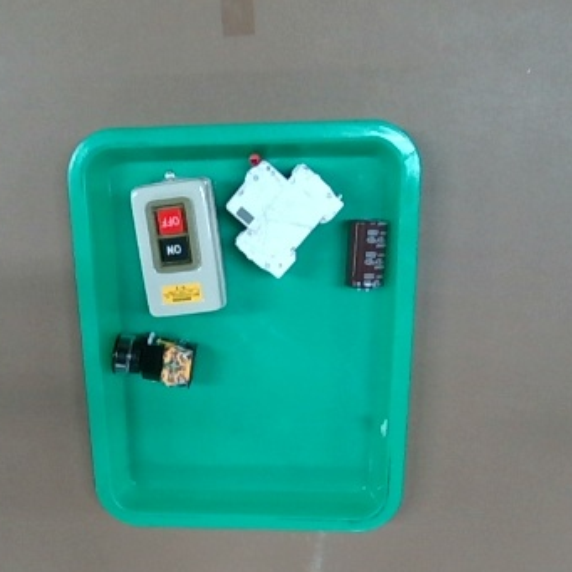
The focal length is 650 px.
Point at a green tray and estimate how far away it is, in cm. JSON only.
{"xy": [249, 457], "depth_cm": 57.8}
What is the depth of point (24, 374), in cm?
57.6
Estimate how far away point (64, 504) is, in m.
0.61
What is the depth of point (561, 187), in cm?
48.8
